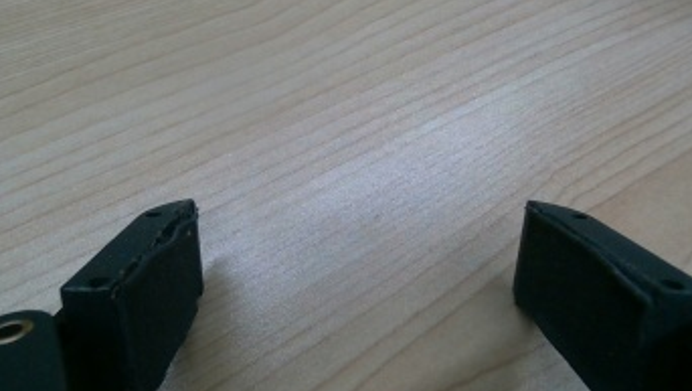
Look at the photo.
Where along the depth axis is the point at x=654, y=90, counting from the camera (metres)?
Relative to the camera, the point at x=654, y=90 sits at a depth of 0.14 m.
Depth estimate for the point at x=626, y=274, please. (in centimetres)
Measured from the camera, the point at x=626, y=274 is 7 cm away.
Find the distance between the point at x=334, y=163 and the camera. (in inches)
From the viewpoint of this photo, the point at x=334, y=163 is 5 in away.
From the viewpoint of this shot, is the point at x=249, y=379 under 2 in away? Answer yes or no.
No.
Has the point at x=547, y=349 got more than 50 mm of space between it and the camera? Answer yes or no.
Yes.
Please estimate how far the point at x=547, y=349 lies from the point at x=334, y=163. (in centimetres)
Measured point to point, the point at x=547, y=349 and the point at x=334, y=163 are 7 cm apart.
